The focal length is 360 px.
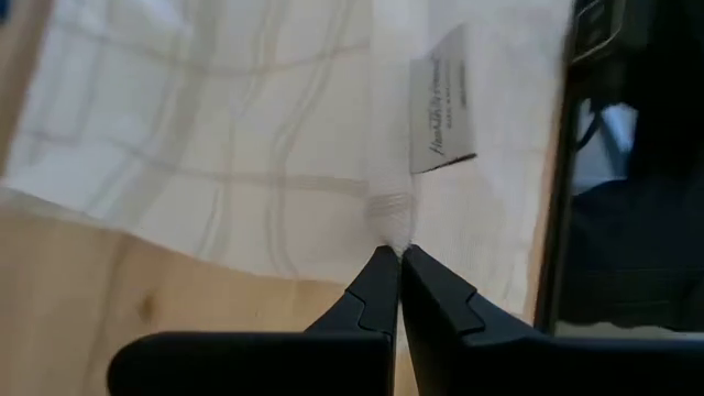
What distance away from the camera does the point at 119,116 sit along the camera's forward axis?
0.264m

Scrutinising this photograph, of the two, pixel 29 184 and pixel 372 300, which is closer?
pixel 372 300

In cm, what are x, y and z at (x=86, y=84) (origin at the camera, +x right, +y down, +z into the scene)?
(-20.0, -8.8, 26.3)

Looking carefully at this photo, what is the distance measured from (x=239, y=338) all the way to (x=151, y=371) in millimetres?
11

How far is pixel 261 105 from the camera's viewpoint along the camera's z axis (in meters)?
0.275

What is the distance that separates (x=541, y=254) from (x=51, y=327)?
0.371 metres

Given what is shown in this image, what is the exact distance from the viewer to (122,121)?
0.264 m

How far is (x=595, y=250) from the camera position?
29.5 cm

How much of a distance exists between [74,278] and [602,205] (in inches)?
16.39

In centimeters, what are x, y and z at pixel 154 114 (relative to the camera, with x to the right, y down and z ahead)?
(-15.1, -6.6, 26.7)

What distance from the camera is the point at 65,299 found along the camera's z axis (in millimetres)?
248

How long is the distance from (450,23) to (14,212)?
0.360m

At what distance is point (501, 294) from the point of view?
0.930ft

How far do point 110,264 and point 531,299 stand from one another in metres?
0.322

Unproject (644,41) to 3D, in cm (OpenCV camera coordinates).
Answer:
(21.0, -11.6, 25.5)

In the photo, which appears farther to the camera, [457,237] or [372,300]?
[457,237]

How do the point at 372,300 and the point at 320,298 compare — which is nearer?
the point at 372,300

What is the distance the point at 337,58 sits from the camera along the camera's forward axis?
280mm

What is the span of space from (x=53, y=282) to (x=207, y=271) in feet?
0.345

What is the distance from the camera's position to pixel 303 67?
0.278 meters

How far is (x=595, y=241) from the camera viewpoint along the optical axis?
0.296 metres
